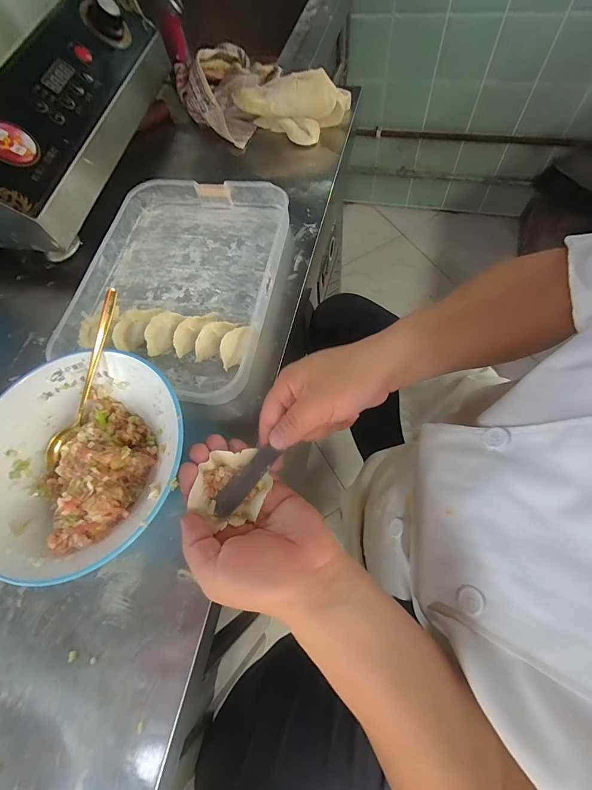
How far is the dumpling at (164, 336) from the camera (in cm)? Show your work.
Edges: (170, 311), (150, 356)
Actual size ≈ 5.5 cm
Size in pixels = √((170 - 150)² + (356 - 311)²) = 49 px
Focal length ≈ 340 px
Distance = focal length · actual size / size in pixels = 340 · 5.5 / 49 = 38.2 cm
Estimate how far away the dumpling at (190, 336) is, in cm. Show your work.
Edges: (213, 313), (178, 358)
Actual size ≈ 6.2 cm
Size in pixels = √((213 - 178)² + (358 - 313)²) = 57 px
Distance = focal length · actual size / size in pixels = 340 · 6.2 / 57 = 37.0 cm
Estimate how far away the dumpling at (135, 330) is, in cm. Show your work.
Edges: (114, 346), (160, 310)
Actual size ≈ 6.8 cm
Size in pixels = √((160 - 114)² + (346 - 310)²) = 58 px
Distance = focal length · actual size / size in pixels = 340 · 6.8 / 58 = 39.9 cm
